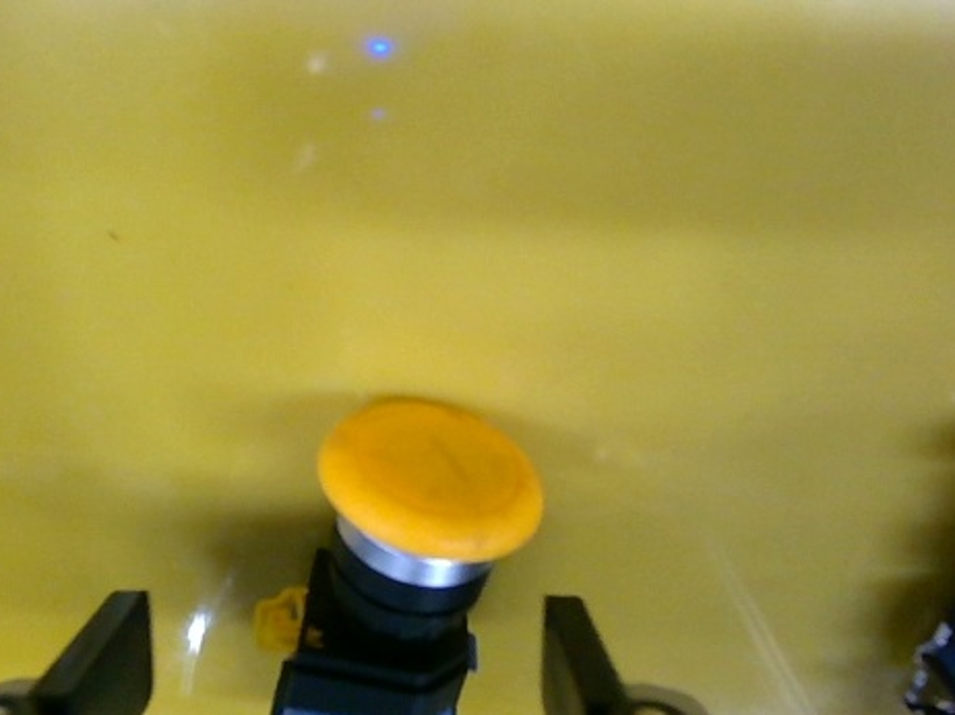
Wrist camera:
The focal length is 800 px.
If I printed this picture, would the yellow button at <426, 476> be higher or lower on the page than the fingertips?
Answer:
higher
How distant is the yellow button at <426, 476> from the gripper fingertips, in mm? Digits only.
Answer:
47
